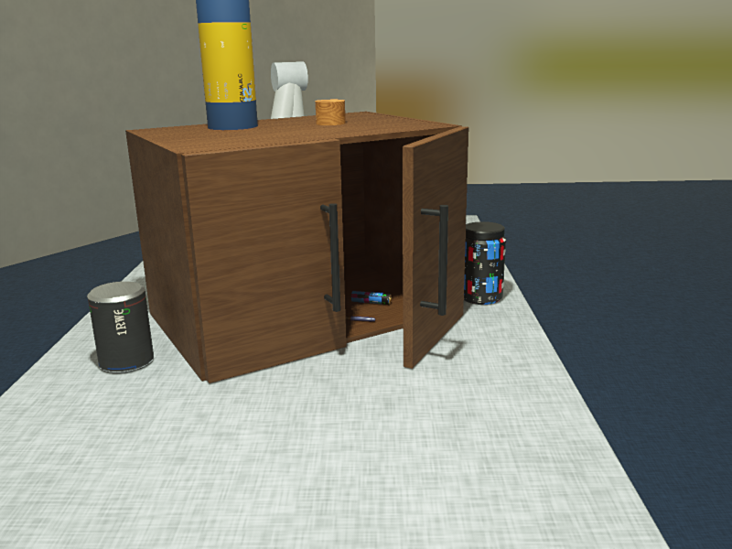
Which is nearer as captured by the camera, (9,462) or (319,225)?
(9,462)

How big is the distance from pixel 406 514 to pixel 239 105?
25.12 inches

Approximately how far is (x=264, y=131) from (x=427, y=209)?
285mm

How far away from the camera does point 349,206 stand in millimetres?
1262

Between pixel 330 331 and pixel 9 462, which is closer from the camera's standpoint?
pixel 9 462

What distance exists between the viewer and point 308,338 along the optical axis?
94.6 centimetres

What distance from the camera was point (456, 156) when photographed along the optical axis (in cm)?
95.7

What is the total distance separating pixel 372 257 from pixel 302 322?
380 mm

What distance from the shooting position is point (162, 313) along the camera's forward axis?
3.400ft

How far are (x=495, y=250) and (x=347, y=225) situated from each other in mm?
304

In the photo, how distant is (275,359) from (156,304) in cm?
25.8

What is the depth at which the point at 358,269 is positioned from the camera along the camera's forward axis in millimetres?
1296

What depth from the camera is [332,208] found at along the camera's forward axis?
2.850ft

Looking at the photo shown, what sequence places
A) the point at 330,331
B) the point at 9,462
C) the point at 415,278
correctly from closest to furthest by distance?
1. the point at 9,462
2. the point at 415,278
3. the point at 330,331

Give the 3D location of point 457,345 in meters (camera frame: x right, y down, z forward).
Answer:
(0.134, 0.103, 0.987)

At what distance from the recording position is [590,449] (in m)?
0.732

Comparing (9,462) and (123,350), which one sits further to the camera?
(123,350)

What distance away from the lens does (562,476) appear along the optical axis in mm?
689

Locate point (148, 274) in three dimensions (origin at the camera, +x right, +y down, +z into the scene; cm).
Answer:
(-34.5, 0.1, 107.4)

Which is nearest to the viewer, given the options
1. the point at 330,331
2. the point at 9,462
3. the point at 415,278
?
the point at 9,462

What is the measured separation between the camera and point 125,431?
785 millimetres

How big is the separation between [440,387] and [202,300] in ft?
1.055

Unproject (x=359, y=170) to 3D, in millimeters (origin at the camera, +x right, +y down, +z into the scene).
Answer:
(-13, -192, 1252)
